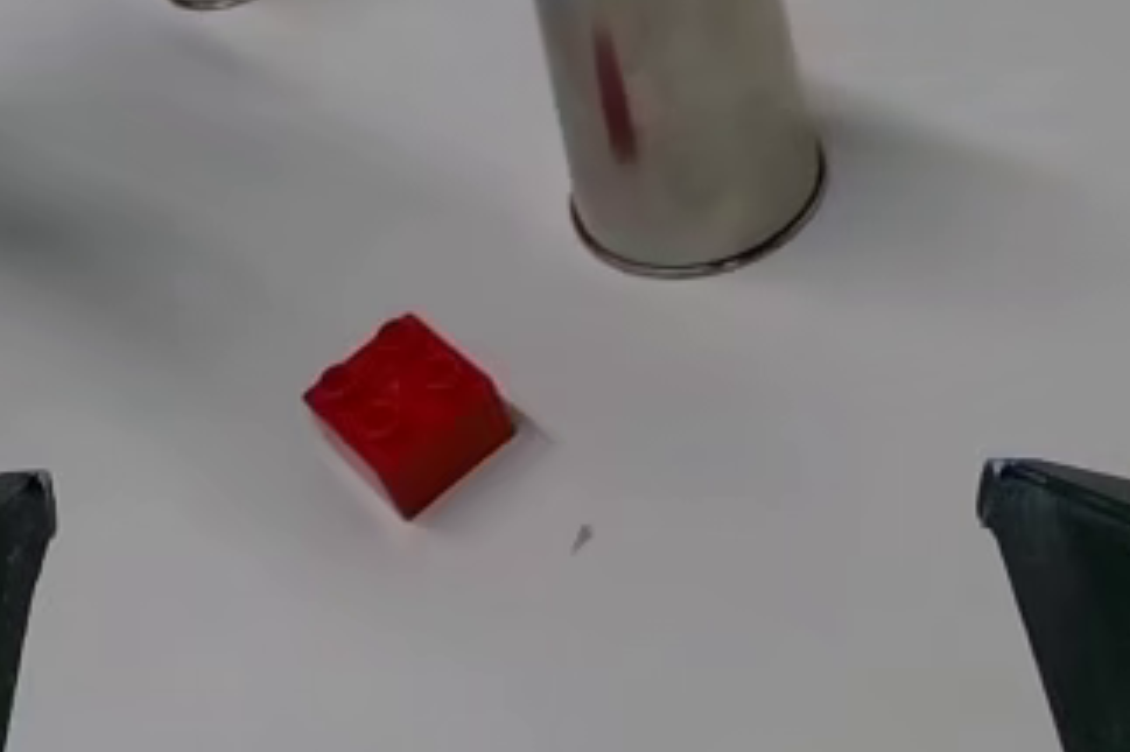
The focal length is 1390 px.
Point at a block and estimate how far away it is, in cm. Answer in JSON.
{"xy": [407, 410], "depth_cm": 27.3}
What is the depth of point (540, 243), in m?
0.314
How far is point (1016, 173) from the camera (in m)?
0.283
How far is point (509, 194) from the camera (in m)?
0.327
